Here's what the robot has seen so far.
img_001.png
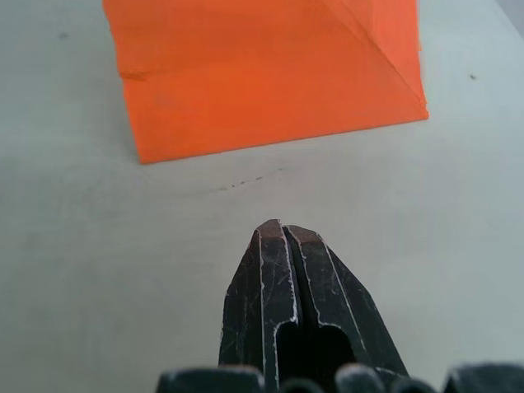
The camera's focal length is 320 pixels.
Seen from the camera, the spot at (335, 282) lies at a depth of 3 in.
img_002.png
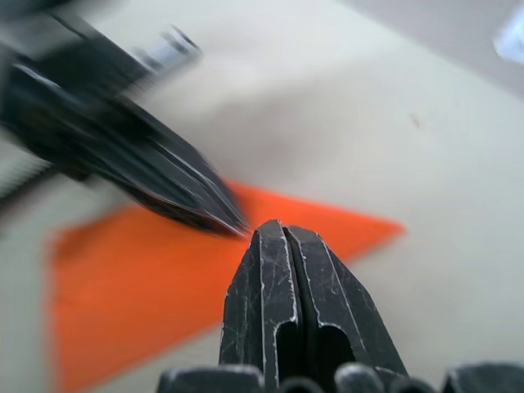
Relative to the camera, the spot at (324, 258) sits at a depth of 3 in.
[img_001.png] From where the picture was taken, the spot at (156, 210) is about 5 in away.
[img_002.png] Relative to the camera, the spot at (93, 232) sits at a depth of 6 in.
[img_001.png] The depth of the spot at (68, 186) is 5 in.
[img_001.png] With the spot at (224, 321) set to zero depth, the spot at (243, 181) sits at 3 in.
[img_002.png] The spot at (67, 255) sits 6 in from the camera.
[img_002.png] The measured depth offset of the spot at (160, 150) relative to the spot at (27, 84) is 1 in.
